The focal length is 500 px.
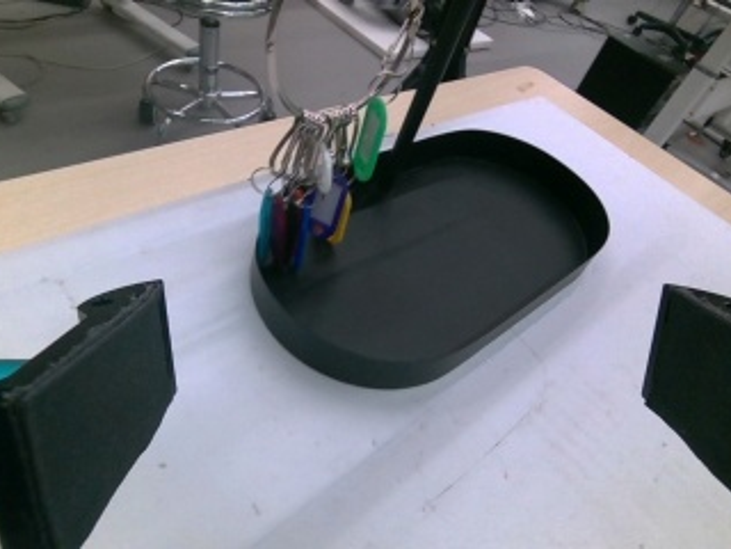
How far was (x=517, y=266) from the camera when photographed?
36.6 centimetres

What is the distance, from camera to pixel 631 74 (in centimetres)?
183.7

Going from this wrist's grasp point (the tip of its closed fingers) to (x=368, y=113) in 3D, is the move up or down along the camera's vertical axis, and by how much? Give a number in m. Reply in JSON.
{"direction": "up", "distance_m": 0.089}

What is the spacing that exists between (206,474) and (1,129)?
1397 millimetres

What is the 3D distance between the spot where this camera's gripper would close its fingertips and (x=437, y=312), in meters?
0.208

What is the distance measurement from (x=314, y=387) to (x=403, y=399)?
49 millimetres

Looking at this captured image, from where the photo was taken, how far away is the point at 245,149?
0.408 meters

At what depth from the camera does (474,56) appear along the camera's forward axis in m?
2.274

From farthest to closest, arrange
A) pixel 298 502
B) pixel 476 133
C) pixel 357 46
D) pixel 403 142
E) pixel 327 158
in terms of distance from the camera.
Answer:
1. pixel 357 46
2. pixel 476 133
3. pixel 403 142
4. pixel 327 158
5. pixel 298 502

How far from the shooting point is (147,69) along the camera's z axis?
61.47 inches

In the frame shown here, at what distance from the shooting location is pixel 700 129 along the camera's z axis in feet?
7.309

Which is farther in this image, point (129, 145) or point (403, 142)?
point (129, 145)

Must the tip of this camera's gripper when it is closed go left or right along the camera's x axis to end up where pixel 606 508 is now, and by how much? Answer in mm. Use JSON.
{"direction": "right", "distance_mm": 117}

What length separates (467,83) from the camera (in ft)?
1.968

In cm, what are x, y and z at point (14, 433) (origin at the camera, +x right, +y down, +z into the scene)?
(-3.7, 1.7, 5.2)

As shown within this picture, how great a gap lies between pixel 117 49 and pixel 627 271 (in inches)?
68.38

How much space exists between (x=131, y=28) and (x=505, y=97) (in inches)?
63.58

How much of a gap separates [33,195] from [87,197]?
0.033 m

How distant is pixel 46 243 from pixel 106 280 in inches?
1.71

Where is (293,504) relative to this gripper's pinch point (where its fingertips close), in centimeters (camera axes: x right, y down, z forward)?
(-4.0, 9.5, 10.7)

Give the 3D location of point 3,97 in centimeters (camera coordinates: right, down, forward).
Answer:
(-89.7, -43.9, 120.5)

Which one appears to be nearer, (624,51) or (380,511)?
(380,511)

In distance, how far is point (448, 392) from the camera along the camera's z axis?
0.280 m

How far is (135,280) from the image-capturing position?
277mm

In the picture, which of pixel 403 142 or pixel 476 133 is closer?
pixel 403 142

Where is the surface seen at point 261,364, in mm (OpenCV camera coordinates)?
(-55, 48, 263)

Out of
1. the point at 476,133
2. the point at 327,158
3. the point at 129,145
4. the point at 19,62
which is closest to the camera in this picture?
the point at 327,158
